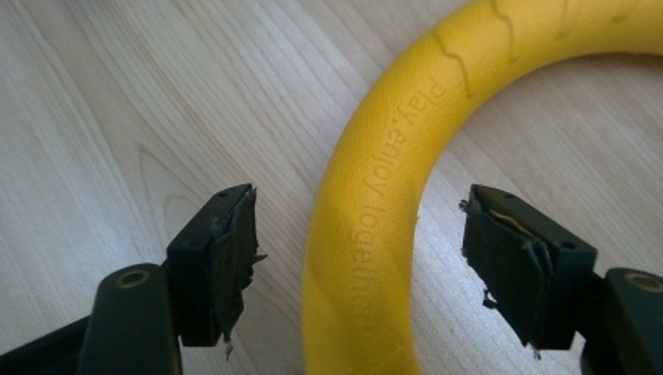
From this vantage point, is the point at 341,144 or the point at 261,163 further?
the point at 261,163

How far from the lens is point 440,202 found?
15.7 centimetres

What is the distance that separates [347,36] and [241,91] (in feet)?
0.201

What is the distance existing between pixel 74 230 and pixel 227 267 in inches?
5.11

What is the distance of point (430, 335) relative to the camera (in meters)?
0.146

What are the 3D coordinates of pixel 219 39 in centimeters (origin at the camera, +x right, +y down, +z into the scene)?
(-5.8, -7.7, 17.7)

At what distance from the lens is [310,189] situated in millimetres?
159

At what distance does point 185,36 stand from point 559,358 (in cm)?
23.1

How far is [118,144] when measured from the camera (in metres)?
0.168

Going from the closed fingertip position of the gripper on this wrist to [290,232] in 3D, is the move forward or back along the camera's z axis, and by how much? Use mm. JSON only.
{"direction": "forward", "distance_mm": 44}

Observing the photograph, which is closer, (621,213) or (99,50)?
(621,213)

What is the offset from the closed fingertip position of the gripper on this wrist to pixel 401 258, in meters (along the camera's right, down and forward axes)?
(0.015, 0.018, 0.005)

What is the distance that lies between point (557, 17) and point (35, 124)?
242mm

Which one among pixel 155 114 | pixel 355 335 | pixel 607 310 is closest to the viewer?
pixel 607 310

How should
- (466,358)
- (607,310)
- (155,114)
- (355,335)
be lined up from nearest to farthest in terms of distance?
1. (607,310)
2. (355,335)
3. (466,358)
4. (155,114)

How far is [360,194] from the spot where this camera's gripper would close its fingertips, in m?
0.007

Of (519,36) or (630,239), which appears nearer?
(519,36)

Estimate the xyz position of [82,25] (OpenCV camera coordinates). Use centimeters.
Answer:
(-13.5, -8.7, 18.2)

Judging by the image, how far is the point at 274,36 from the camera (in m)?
0.176

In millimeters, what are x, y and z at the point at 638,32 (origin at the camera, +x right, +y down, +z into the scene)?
(123, -62, 135)

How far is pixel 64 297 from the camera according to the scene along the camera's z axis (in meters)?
0.155

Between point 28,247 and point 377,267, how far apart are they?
0.541ft

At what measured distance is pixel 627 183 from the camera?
0.156 meters

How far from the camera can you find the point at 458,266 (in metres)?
0.152

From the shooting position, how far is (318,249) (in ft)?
0.391

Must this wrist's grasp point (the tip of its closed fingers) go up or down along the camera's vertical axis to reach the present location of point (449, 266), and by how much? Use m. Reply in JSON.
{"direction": "down", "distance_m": 0.029}
